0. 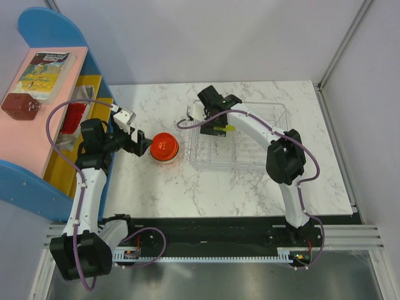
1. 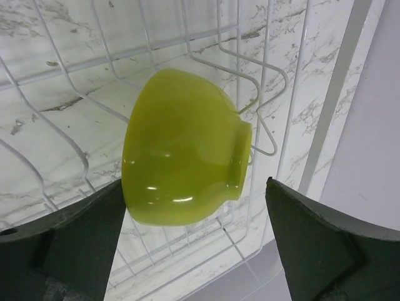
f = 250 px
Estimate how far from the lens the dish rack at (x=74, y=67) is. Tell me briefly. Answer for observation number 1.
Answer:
Estimated at 18.1 centimetres.
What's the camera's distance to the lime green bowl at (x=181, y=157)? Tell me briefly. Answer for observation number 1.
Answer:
Roughly 12.6 centimetres.
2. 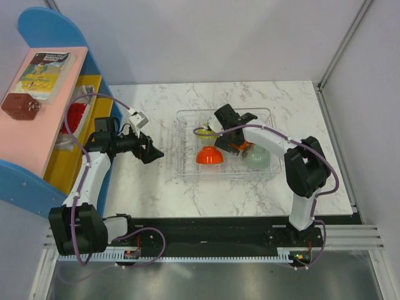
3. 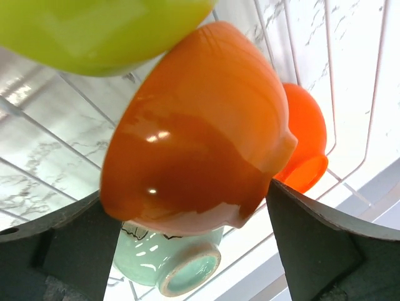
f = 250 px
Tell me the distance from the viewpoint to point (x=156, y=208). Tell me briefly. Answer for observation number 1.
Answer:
Roughly 13.0 centimetres.
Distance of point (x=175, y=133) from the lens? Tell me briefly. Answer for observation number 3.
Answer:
Roughly 9.1 centimetres from the viewpoint.
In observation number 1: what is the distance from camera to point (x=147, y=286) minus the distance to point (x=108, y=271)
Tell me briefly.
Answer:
About 31.1 centimetres further away.
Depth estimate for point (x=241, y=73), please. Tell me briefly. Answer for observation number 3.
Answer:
Estimated at 10.2 centimetres.
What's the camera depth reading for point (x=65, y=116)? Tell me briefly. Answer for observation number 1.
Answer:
I'd say 19.8 centimetres.
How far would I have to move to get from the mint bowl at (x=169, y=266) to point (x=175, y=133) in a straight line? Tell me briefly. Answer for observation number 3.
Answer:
Close to 11.9 centimetres.
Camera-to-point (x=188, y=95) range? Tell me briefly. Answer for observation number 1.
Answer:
Maybe 13.4 centimetres.
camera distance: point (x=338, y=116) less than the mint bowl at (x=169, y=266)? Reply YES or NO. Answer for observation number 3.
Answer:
NO.
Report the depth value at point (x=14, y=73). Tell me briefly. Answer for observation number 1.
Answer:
That's 16.6 centimetres.
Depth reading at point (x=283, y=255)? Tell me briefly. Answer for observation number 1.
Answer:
11.9 centimetres or so.
